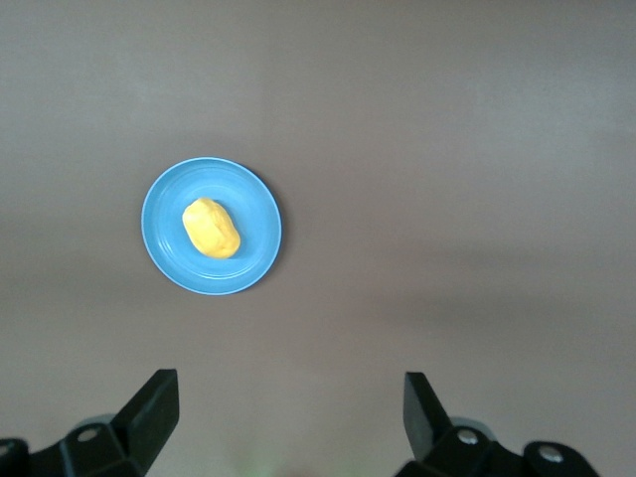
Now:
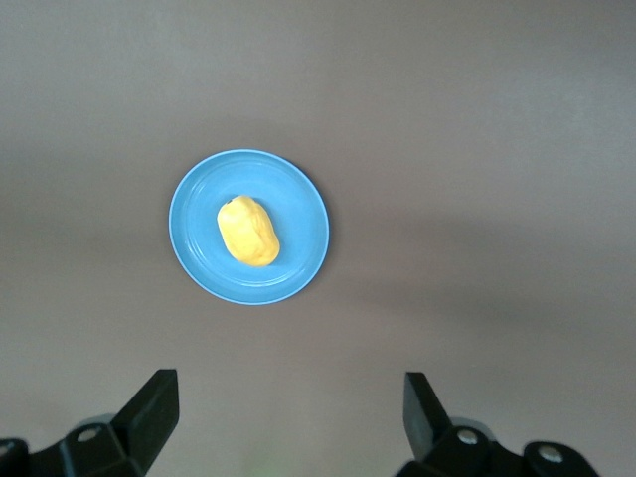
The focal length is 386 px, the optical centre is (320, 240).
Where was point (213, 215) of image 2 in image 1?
[179, 216]
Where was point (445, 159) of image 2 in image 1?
[375, 152]
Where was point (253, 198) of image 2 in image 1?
[213, 199]
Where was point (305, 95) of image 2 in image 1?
[250, 108]
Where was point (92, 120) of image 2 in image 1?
[70, 144]
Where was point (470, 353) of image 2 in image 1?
[421, 324]
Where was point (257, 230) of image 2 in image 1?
[216, 224]
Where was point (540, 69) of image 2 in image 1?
[442, 70]
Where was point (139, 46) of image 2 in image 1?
[107, 79]
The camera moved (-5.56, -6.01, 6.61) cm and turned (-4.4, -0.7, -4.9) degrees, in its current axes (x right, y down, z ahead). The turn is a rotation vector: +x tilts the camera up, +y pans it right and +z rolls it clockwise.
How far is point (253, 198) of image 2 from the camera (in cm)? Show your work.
Match in image 1: (213, 199)
Lens distortion: small
Corrected for the turn = (213, 199) rotated by (4.4, 0.7, 4.9) degrees = (222, 160)
Disparity in y = 160 - 198 = -38 px
Pixels from centre = 160 - 240 = -80 px
Depth = (focal length * move down - pixels from centre * move ahead) / disparity = (386 * (-6.01) - (-80) * 6.61) / (-38) = (-2319.86 - (-528.8)) / (-38) = -1791.06 / (-38) = 47.1 cm
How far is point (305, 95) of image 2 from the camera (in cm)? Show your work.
Match in image 1: (250, 108)
Lens distortion: small
Corrected for the turn = (250, 108) rotated by (4.4, 0.7, 4.9) degrees = (266, 69)
Disparity in x = 266 - 305 = -39 px
Pixels from centre = 266 - 320 = -54 px
Depth = (focal length * move right - pixels from centre * move ahead) / disparity = (386 * (-5.56) - (-54) * 6.61) / (-39) = (-2146.16 - (-356.94)) / (-39) = -1789.22 / (-39) = 45.9 cm
